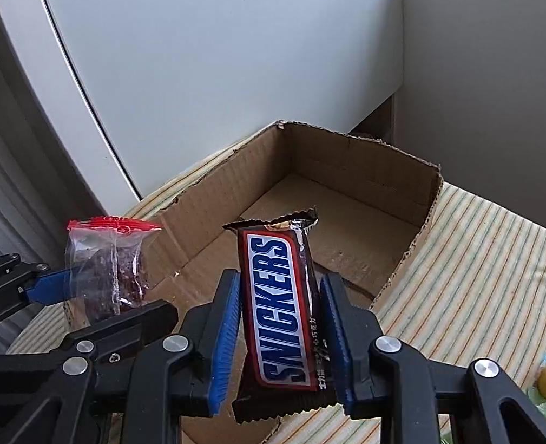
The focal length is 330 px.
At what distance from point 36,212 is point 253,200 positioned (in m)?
0.304

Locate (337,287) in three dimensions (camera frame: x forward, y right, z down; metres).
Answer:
(0.108, 0.021, 0.022)

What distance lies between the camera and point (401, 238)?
0.262 meters

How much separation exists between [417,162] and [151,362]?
0.744 feet

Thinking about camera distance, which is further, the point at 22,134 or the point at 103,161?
the point at 22,134

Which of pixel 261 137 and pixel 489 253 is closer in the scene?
pixel 489 253

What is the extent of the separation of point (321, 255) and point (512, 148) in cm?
58.8

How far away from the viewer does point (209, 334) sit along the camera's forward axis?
84 millimetres

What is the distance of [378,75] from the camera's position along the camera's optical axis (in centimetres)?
59.1

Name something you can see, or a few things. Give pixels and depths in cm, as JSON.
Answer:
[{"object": "striped cloth", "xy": [519, 266], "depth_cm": 22.0}, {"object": "box", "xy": [362, 174], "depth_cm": 28.1}]

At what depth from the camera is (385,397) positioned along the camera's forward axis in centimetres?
6.8

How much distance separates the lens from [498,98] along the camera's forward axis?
20.73 inches

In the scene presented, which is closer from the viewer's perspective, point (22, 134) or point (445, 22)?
point (22, 134)

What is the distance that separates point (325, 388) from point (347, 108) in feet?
1.768

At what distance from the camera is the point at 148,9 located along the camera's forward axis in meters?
0.247

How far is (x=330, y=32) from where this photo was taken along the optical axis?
439 mm

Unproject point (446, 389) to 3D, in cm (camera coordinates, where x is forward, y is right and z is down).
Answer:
(6.6, 4.2, 4.2)

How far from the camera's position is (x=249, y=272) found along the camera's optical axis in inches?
4.48
